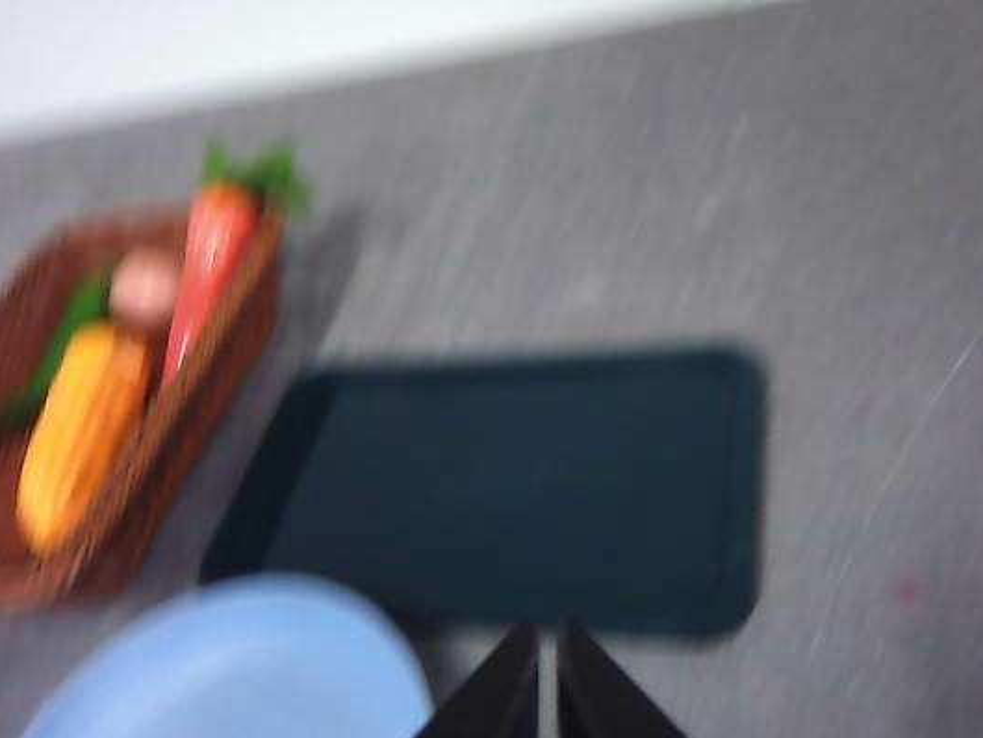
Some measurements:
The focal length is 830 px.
(1) What movement along the gripper's own three axes takes its tips to the plate at (197,725)?
[1] right 15.2 cm / up 17.7 cm / forward 19.5 cm
[2] left 15.2 cm / up 17.7 cm / forward 19.5 cm
[3] left 15.2 cm / down 17.7 cm / forward 19.5 cm
[4] right 15.2 cm / down 17.7 cm / forward 19.5 cm
Solution: 3
